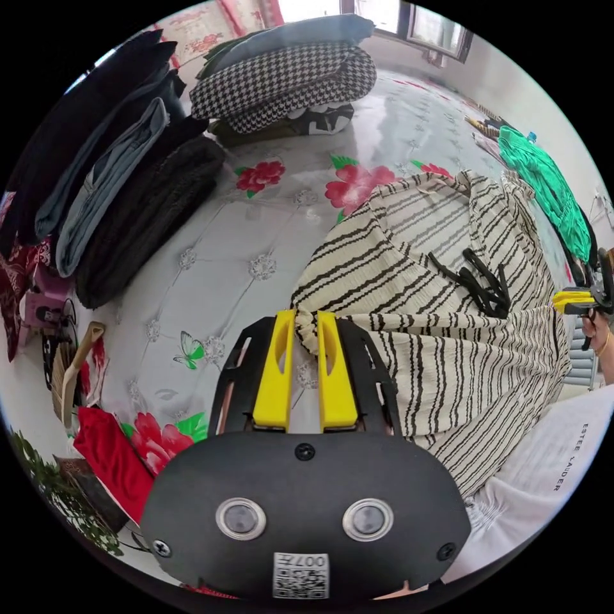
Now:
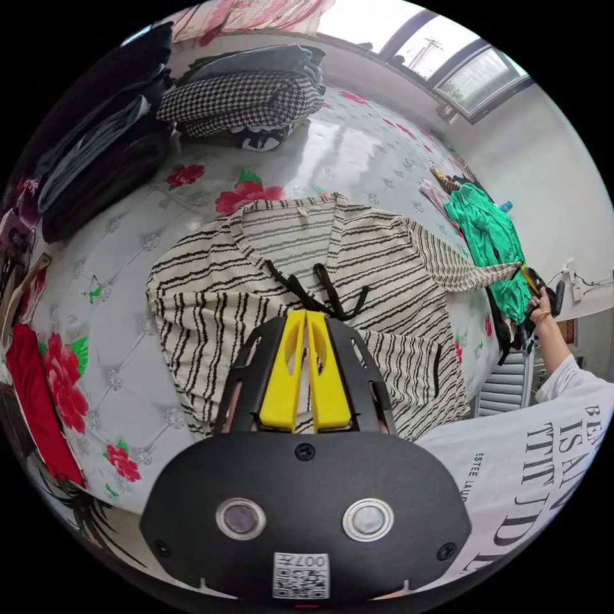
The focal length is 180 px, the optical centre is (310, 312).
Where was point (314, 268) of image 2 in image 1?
[465, 254]
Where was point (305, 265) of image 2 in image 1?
[456, 252]
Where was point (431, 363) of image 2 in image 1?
[550, 328]
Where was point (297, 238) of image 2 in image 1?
[436, 221]
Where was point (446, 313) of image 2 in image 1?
[548, 270]
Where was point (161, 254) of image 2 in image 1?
[287, 277]
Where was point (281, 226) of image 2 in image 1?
[415, 210]
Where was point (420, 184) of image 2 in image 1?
[474, 138]
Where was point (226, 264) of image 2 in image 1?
[388, 270]
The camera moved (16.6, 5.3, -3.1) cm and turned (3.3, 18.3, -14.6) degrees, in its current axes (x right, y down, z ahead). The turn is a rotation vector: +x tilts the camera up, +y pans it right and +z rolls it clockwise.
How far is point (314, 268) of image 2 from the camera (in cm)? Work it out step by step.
Match in image 1: (465, 254)
Lens distortion: too large to triangulate
Depth ≈ 30.3 cm
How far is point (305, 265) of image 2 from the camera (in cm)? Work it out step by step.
Match in image 1: (456, 252)
Lens distortion: too large to triangulate
Depth ≈ 30.3 cm
